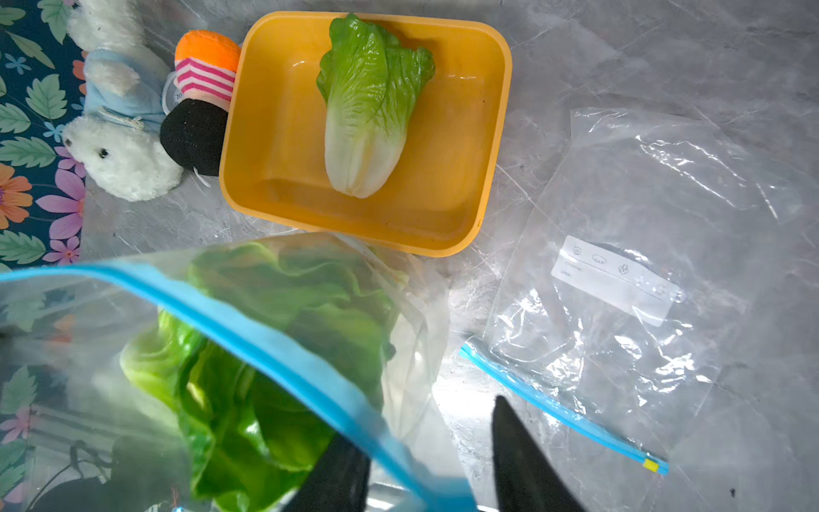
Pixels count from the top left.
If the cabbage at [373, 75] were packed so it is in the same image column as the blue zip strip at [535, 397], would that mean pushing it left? no
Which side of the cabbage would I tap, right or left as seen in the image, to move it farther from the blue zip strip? right
